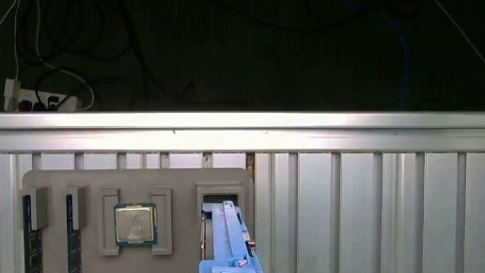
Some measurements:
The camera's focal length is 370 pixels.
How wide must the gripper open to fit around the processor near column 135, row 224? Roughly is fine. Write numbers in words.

Thirty-six millimetres

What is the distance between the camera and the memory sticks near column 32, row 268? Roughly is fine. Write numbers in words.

Three hundred twenty-three millimetres

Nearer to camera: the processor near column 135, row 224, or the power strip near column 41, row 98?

The processor

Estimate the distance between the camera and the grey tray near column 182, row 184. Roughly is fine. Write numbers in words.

Three hundred thirty-nine millimetres

